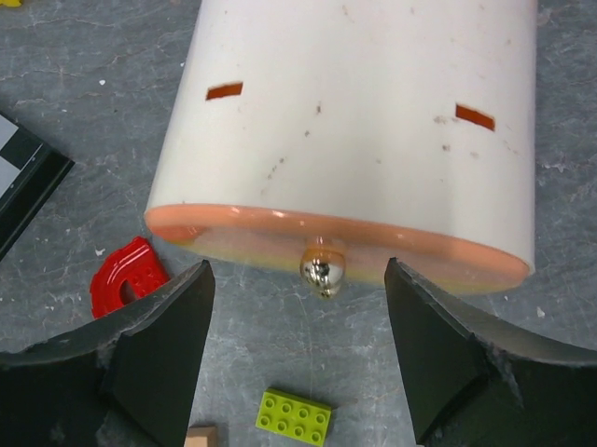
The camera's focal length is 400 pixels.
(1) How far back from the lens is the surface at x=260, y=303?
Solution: About 16.0 inches.
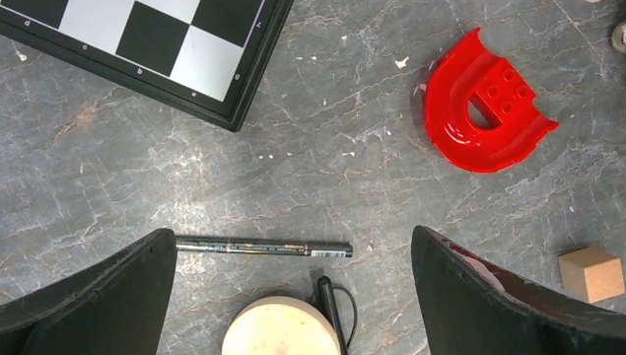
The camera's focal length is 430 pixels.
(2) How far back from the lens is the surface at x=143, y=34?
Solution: About 10.1 inches.
